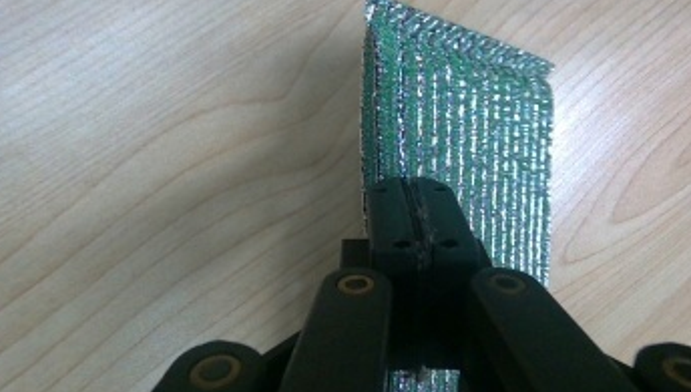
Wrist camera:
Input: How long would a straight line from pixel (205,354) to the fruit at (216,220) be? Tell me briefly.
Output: I don't see the fruit anywhere in the frame.
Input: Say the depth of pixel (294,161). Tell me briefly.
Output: The scene depth at pixel (294,161) is 153 millimeters.
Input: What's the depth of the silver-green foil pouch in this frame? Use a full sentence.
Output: Looking through the camera, the silver-green foil pouch is about 136 millimeters away.
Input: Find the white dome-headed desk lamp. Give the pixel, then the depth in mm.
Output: I don't see any white dome-headed desk lamp in this image.
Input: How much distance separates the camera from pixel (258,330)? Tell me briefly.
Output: The distance between the lens and pixel (258,330) is 155 millimeters.
